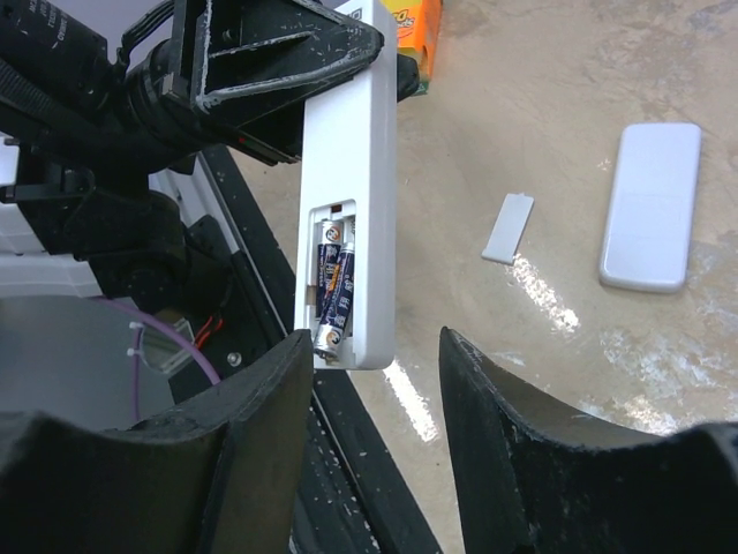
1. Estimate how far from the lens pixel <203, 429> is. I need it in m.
Approx. 0.066 metres
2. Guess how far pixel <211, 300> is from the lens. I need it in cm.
Approx. 43.5 centimetres
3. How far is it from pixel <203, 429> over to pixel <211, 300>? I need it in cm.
Approx. 39.3 centimetres
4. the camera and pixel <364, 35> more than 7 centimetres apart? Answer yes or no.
Yes
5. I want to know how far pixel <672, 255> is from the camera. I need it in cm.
Approx. 30.6 centimetres
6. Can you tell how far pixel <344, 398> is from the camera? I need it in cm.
Approx. 38.6 centimetres
